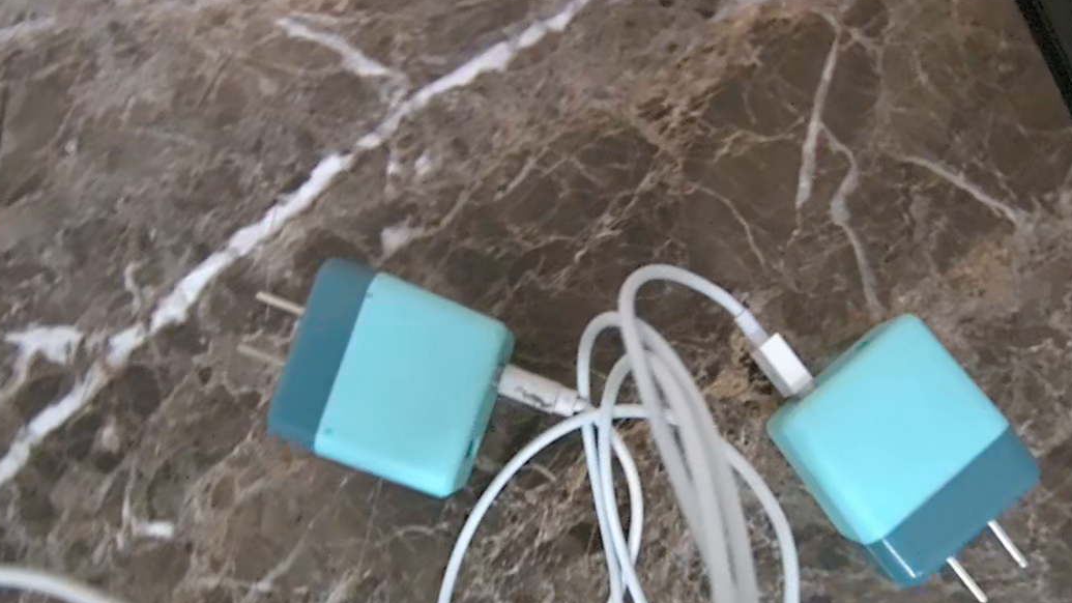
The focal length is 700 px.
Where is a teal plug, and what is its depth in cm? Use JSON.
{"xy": [394, 364], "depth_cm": 15.8}
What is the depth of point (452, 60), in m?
0.188
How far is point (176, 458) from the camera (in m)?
0.183
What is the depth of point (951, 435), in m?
0.155
